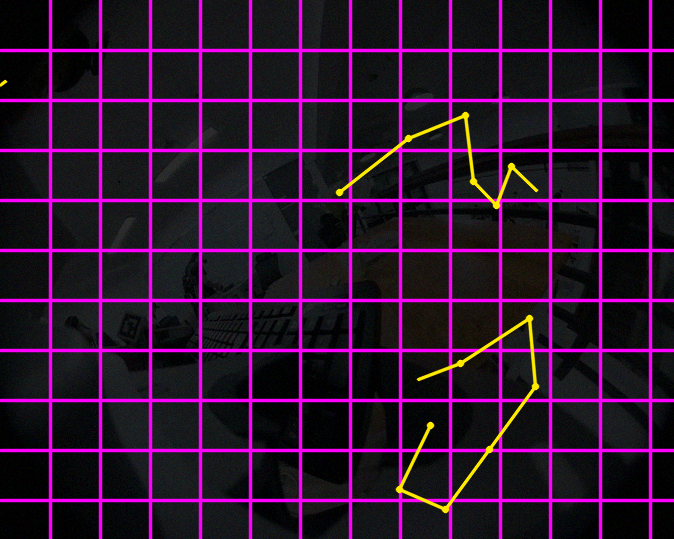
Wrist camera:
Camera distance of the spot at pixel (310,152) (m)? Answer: 2.74m
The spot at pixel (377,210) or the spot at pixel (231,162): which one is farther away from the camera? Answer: the spot at pixel (377,210)
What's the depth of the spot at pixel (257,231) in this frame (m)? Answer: 3.02m
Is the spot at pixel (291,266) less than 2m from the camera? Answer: no
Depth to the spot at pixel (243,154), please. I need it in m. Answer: 2.50m
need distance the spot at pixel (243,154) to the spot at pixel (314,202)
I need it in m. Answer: 1.80m
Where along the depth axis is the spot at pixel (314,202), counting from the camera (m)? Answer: 3.07m
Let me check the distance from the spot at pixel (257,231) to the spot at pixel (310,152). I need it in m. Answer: 1.94m
